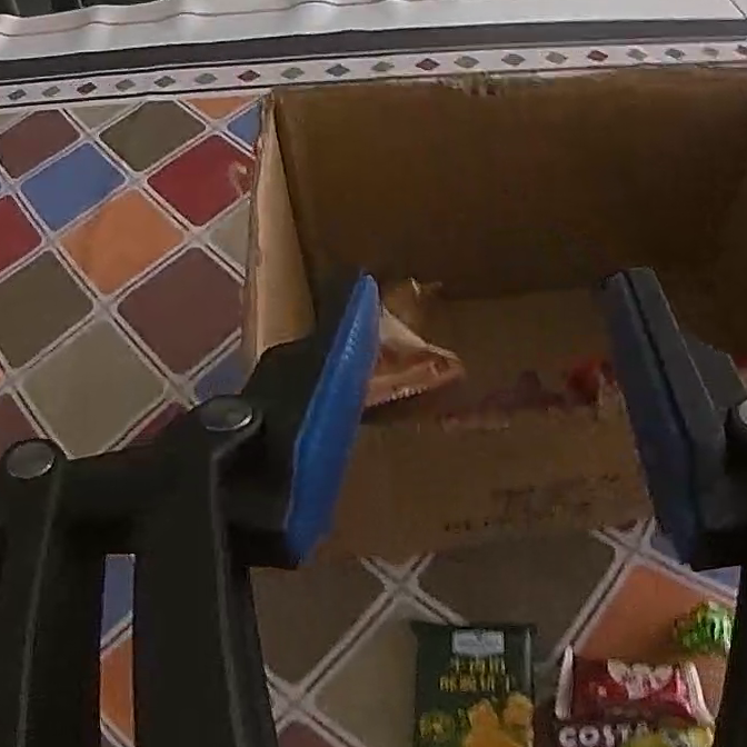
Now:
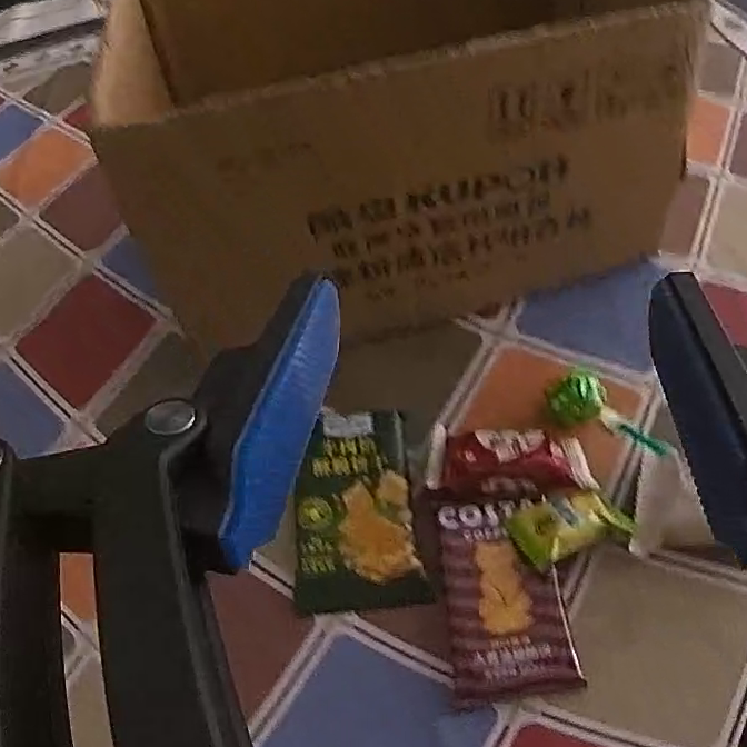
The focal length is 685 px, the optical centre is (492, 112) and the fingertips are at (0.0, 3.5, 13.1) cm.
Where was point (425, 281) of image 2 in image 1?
[560, 481]
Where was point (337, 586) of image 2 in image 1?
out of view
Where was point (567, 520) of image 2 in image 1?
out of view
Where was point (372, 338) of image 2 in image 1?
[507, 542]
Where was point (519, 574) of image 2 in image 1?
out of view
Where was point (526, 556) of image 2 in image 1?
out of view
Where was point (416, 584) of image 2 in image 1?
out of view
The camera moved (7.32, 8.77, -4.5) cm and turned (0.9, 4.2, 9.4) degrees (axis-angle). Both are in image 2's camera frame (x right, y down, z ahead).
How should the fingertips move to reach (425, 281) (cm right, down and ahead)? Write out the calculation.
Match in image 1: (560, 481)
Lens distortion: too large to triangulate
Depth: about 28.5 cm
Right of the camera: about -2.9 cm
Down from the camera: about 7.2 cm
From the fingertips = (right, down, depth) - fingertips = (-2.9, 7.2, 28.5) - (0.0, 3.5, 13.1) = (-2.9, 3.7, 15.4) cm
Between the fingers? no
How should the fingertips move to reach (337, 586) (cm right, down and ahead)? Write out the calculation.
Match in image 1: out of view, so can't triangulate
Depth: about 20.3 cm
Right of the camera: about -5.7 cm
Down from the camera: about 17.4 cm
From the fingertips = (right, down, depth) - fingertips = (-5.7, 17.4, 20.3) - (0.0, 3.5, 13.1) = (-5.7, 13.9, 7.2) cm
Between the fingers? no
